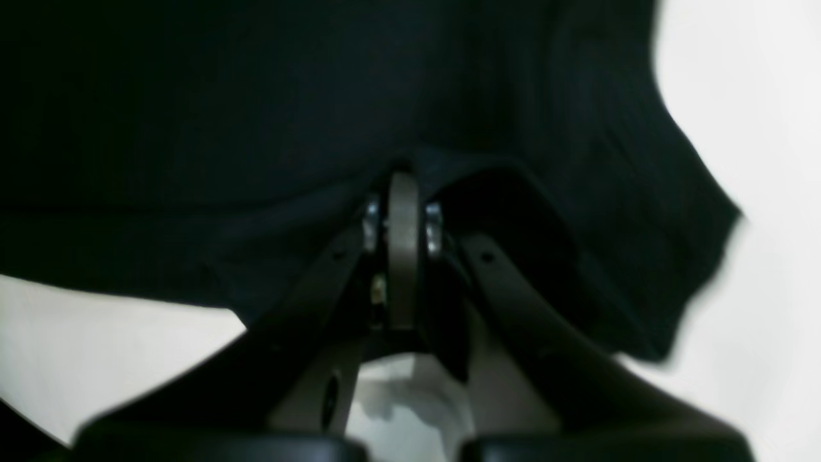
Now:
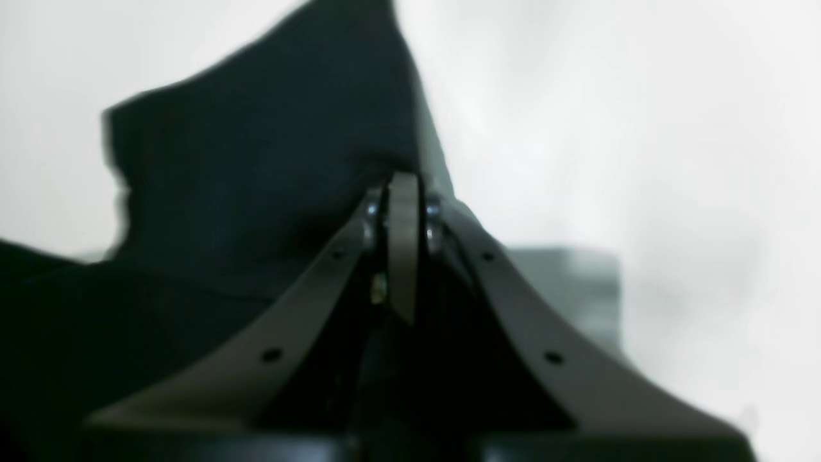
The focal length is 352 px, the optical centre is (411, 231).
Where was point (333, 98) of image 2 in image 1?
out of view
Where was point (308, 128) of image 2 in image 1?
out of view
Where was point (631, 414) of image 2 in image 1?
on the gripper
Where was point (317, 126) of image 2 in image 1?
out of view
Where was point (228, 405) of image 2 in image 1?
on the gripper
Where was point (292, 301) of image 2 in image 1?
on the gripper
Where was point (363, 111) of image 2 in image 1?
out of view
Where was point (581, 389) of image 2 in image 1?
on the gripper
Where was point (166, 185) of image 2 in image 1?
out of view
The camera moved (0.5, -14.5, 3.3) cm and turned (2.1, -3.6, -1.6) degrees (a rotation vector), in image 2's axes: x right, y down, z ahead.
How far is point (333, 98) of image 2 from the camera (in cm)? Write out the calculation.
Match in image 1: out of view, so can't triangulate
Depth by eye ~ 15.5 cm
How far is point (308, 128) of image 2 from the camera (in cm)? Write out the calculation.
Match in image 1: out of view, so can't triangulate
Depth by eye ~ 15.6 cm
